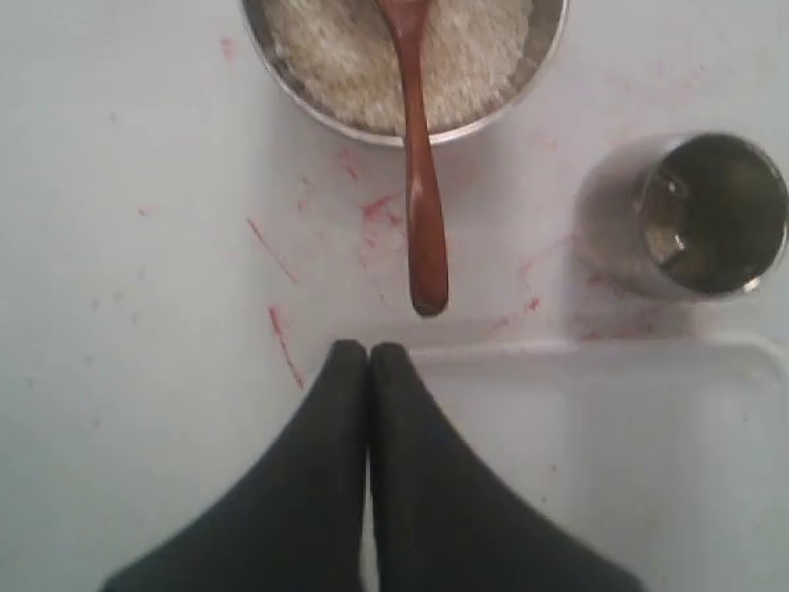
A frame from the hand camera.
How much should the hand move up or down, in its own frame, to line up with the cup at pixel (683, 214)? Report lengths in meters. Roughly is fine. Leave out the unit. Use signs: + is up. -0.03
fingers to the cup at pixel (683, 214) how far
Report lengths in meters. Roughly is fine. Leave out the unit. 0.28
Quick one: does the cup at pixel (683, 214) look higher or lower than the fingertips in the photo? higher
